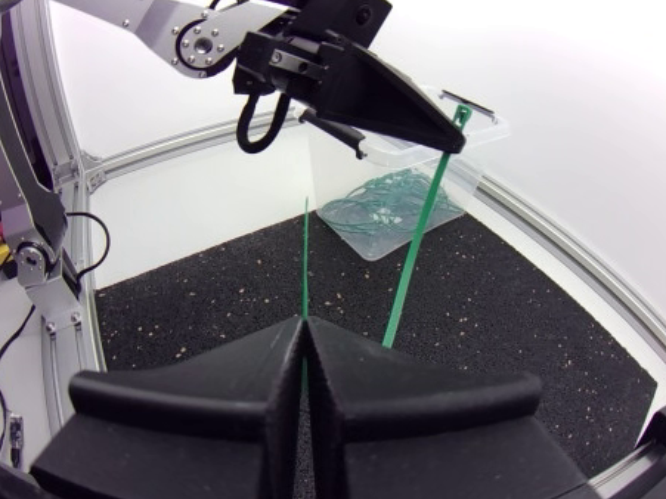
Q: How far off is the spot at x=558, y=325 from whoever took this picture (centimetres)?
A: About 38.6 centimetres.
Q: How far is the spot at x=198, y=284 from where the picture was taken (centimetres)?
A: About 40.7 centimetres.
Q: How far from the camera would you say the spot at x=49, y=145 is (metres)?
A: About 0.469 metres.
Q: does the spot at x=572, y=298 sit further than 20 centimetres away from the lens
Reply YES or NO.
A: YES.
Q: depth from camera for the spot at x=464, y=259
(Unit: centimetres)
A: About 47.3 centimetres.
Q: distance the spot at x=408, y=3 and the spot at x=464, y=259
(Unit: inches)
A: About 22.2 inches.
